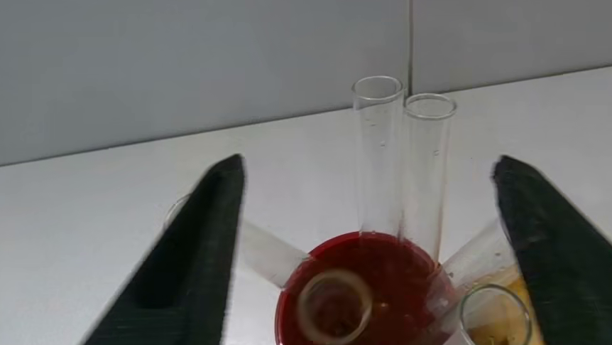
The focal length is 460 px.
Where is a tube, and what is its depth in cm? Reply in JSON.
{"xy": [429, 109], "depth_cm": 37.6}
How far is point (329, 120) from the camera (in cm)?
38.7
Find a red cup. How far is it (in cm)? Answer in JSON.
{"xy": [340, 252], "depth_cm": 22.9}
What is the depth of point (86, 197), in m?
0.384
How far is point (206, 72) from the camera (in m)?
0.337
